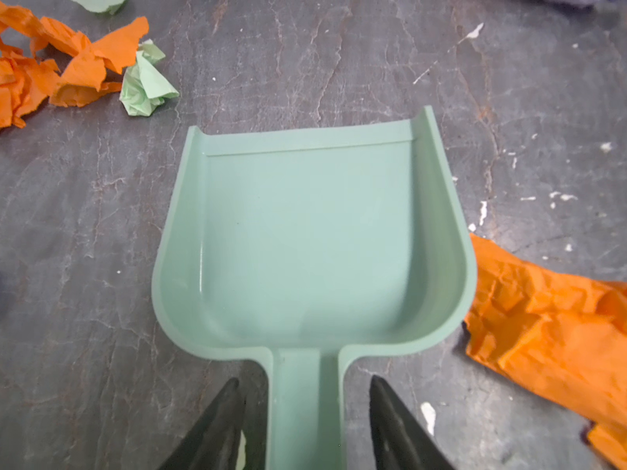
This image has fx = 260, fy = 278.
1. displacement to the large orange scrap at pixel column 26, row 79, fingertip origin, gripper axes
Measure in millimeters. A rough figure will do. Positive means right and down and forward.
(-208, -100, 168)
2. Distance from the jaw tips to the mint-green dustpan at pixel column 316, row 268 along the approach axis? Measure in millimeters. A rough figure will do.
55
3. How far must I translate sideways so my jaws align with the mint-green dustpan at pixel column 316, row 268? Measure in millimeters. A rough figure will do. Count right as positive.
6
